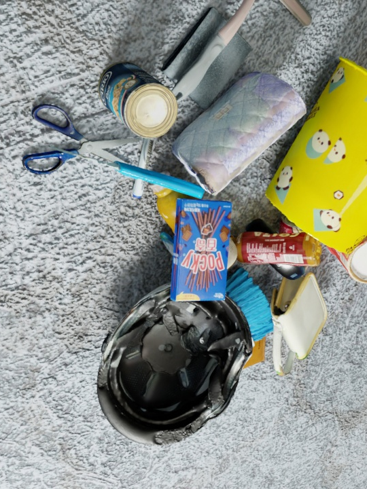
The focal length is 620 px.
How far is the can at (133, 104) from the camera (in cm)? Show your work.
Edges: (105, 69), (170, 128)
Real size parallel to the image plane ≈ 11.9 cm
Apparent size = √((170 − 105)² + (128 − 69)²) = 88 px
Depth = focal length × real size / apparent size = 620 × 11.9 / 88 = 83.8 cm
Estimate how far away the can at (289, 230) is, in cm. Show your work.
Edges: (287, 220), (291, 264)
Real size parallel to the image plane ≈ 8.3 cm
Apparent size = √((291 − 287)² + (264 − 220)²) = 44 px
Depth = focal length × real size / apparent size = 620 × 8.3 / 44 = 117.0 cm
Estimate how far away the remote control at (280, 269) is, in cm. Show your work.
Edges: (250, 222), (298, 278)
Real size parallel to the image plane ≈ 13.3 cm
Apparent size = √((298 − 250)² + (278 − 222)²) = 74 px
Depth = focal length × real size / apparent size = 620 × 13.3 / 74 = 111.4 cm
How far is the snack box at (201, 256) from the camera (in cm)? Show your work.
Edges: (204, 200), (197, 300)
Real size parallel to the image plane ≈ 15.6 cm
Apparent size = √((204 − 197)² + (300 − 200)²) = 100 px
Depth = focal length × real size / apparent size = 620 × 15.6 / 100 = 96.7 cm
